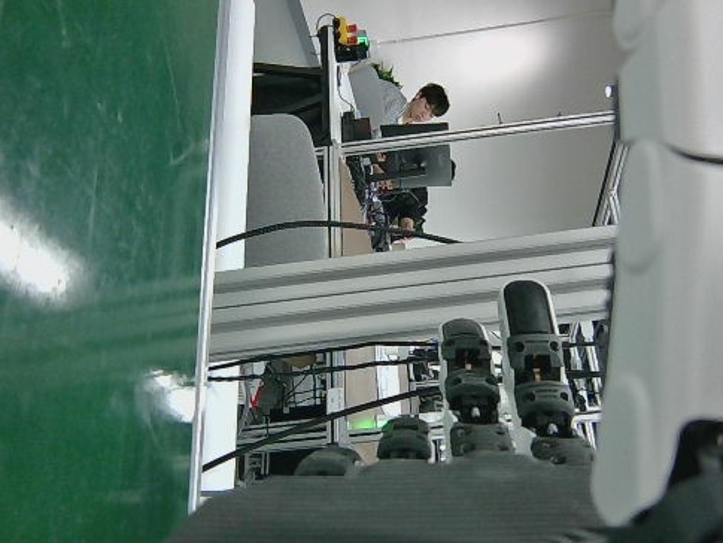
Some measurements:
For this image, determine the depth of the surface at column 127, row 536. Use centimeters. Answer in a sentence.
The surface at column 127, row 536 lies at roughly 25.0 cm from the camera.
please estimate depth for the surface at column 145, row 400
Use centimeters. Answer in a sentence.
The distance between the camera and the surface at column 145, row 400 comes out to 27.5 cm.
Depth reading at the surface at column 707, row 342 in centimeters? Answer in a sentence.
The camera sees the surface at column 707, row 342 at a depth of 6.2 cm.
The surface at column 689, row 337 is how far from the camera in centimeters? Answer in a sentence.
From where the picture was taken, the surface at column 689, row 337 is about 6.2 cm away.
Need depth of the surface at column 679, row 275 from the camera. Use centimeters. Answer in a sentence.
The distance from the camera to the surface at column 679, row 275 is 6.4 cm.
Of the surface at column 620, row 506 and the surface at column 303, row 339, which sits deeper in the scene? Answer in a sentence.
Checking the surface at column 620, row 506 against the surface at column 303, row 339, the farther from the camera turns out to be the surface at column 303, row 339.
